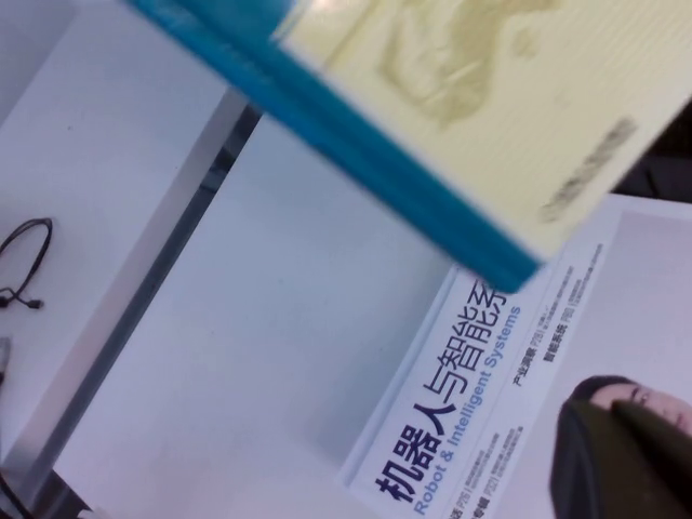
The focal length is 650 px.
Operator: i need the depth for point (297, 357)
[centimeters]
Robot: 53.0
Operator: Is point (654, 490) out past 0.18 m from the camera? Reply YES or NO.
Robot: NO
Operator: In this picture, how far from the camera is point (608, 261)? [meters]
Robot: 0.373
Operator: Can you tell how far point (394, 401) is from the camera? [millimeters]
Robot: 405
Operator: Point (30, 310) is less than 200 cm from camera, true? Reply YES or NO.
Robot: YES
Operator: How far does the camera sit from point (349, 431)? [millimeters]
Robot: 467
